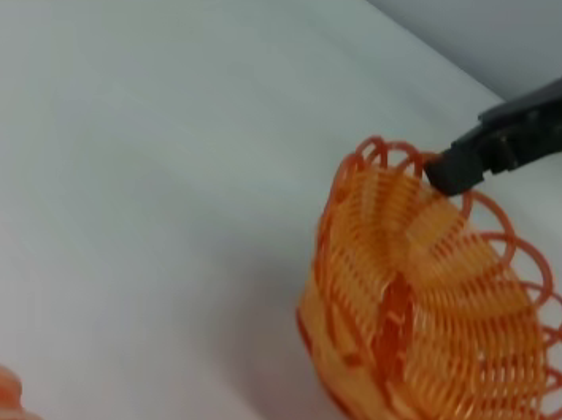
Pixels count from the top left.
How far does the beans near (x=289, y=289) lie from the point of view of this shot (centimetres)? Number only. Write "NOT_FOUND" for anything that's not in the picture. NOT_FOUND
Depth estimate for the basket near (x=440, y=314), please. Use centimetres. Number only. Write "NOT_FOUND" for anything that's not in the picture. 47.6
